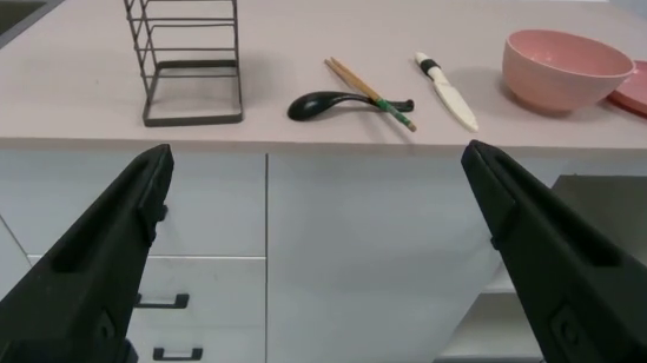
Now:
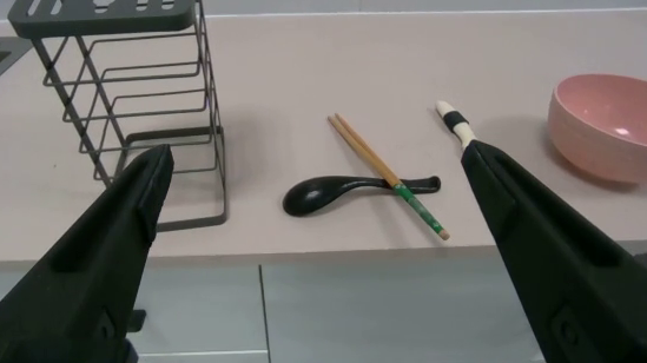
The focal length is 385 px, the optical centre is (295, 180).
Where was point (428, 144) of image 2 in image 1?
[407, 82]
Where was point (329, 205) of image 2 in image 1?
[324, 113]
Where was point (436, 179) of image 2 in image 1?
[411, 102]
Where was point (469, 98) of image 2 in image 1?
[441, 52]
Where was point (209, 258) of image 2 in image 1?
[228, 144]
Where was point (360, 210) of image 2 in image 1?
[349, 120]
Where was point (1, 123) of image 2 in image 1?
[47, 51]
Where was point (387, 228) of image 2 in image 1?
[370, 133]
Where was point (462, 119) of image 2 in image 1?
[435, 64]
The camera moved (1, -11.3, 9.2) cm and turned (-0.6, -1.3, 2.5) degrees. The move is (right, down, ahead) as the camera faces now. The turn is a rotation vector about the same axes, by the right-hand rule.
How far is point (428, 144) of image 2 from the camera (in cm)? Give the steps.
Same point in image 1: (407, 82)
Lens distortion: small
Without the rotation = (407, 82) rotated by (0.6, 1.3, -2.5) degrees = (412, 72)
Shift in y = 72 - 144 = -72 px
Pixels from centre = 72 - 180 = -108 px
Depth = (focal length * move down - pixels from centre * move ahead) / shift = (385 * (-11.3) - (-108) * 9.2) / (-72) = (-4350.5 - (-993.6)) / (-72) = -3356.9 / (-72) = 46.6 cm
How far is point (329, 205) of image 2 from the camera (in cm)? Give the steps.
Same point in image 1: (324, 113)
Lens distortion: small
Without the rotation = (324, 113) rotated by (0.6, 1.3, -2.5) degrees = (330, 107)
Shift in y = 107 - 205 = -98 px
Pixels from centre = 107 - 180 = -73 px
Depth = (focal length * move down - pixels from centre * move ahead) / shift = (385 * (-11.3) - (-73) * 9.2) / (-98) = (-4350.5 - (-671.6)) / (-98) = -3678.9 / (-98) = 37.5 cm
